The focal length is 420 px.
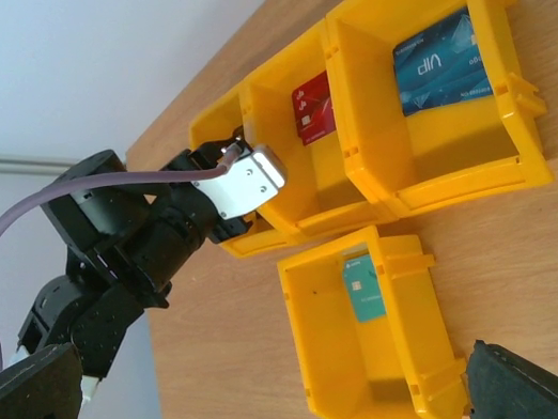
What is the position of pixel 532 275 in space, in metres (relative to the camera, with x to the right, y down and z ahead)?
(0.188, 0.049, 0.312)

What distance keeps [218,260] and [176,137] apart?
236 mm

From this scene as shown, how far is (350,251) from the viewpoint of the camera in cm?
38.6

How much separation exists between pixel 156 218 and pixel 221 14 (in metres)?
0.320

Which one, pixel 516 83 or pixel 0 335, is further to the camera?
pixel 0 335

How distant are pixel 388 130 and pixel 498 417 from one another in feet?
1.004

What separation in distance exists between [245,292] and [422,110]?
1.091 ft

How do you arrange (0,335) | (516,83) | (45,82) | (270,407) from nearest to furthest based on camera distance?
(516,83) < (270,407) < (45,82) < (0,335)

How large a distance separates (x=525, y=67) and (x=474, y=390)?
0.993 ft

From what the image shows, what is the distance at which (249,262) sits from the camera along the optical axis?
56.6cm

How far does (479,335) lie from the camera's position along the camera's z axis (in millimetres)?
340

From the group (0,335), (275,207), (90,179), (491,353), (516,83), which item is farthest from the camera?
(0,335)

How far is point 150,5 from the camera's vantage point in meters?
0.512

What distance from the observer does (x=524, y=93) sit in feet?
0.886

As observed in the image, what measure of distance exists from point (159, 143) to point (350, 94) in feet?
1.655

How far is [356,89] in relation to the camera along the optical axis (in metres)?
0.349

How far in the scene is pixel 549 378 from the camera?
0.236 feet

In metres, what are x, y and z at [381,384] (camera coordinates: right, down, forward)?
(0.099, 0.170, 0.407)

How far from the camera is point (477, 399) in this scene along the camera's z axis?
90mm

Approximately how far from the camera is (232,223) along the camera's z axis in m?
0.420

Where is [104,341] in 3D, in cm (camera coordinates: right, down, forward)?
(-13.6, 10.3, 32.1)

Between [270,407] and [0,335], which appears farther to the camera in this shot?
[0,335]

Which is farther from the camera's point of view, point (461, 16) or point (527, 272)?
point (461, 16)
